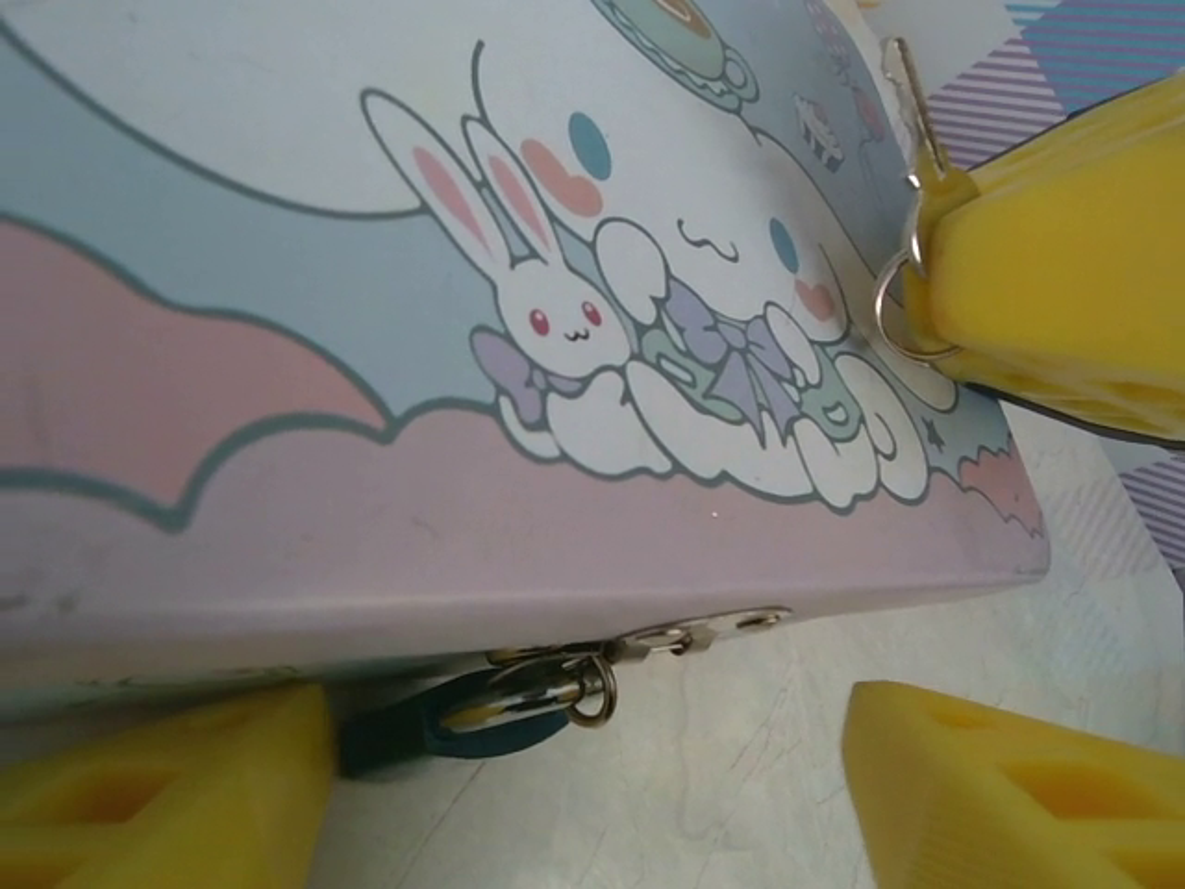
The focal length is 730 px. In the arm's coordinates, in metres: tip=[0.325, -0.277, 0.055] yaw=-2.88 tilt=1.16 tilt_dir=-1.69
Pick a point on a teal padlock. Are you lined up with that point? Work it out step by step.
Teal padlock: pixel (441, 715)
Going straight down, the gripper lands at: (439, 760)
Error right in the image ≈ -0.014 m
Error up in the image ≈ 0.001 m
Image right, in the arm's axes = (cos(yaw), sin(yaw)) = (cos(-2.88), sin(-2.88)) = (-0.966, -0.259)
Image up, in the arm's axes = (-sin(yaw), cos(yaw)) = (0.259, -0.966)
Move = error right · image right + error up · image up = -0.014 · (-0.966, -0.259) + 0.001 · (0.259, -0.966) = (0.014, 0.003) m
New position = tip + move = (0.325, -0.277) + (0.014, 0.003) = (0.339, -0.274) m
Length of the move = √(0.014² + 0.003²) = 0.014 m
Lined up (within 0.02 m)? 0.014 < 0.02, so yes
